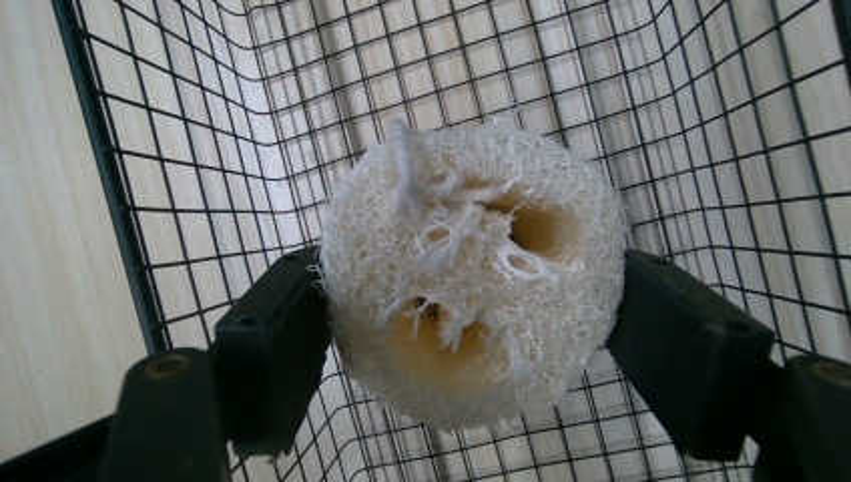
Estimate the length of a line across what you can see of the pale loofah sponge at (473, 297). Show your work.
True span ≈ 5.0 cm
Opposite edges: (470, 132), (476, 427)
Span in pixels = √((476 - 470)² + (427 - 132)²) = 295 px
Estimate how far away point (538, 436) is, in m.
0.164
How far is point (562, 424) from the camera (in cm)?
16.3
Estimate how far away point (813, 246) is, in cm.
14.6
